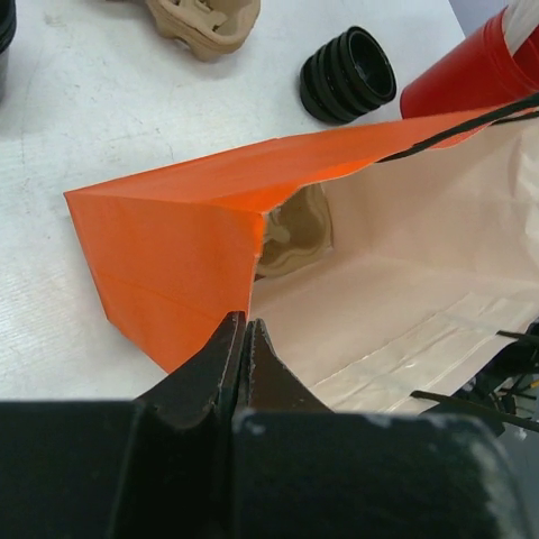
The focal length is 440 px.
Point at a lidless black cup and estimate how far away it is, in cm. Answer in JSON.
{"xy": [348, 78], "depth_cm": 46.5}
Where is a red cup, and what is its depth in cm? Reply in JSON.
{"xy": [478, 75], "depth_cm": 49.3}
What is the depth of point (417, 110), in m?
0.575
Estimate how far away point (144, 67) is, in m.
0.440
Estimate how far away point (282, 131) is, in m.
0.498
